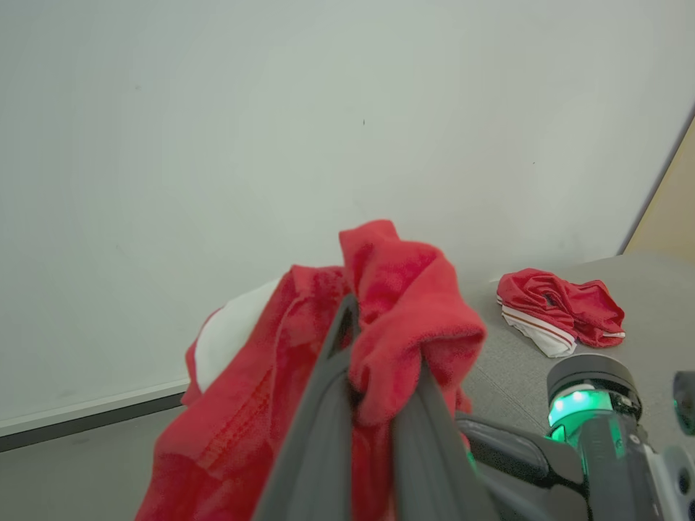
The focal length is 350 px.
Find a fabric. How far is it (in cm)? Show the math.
Location: (575, 312)
Endpoints: (501, 305), (620, 326)
Size in the image = √((620 - 501)² + (326 - 305)²) = 121 px
True size ≈ 19.6 cm
Distance = focal length × true size / size in the image = 350 × 19.6 / 121 = 56.7 cm
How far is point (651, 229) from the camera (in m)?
1.377
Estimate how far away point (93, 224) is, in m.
0.523
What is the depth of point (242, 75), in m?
0.532
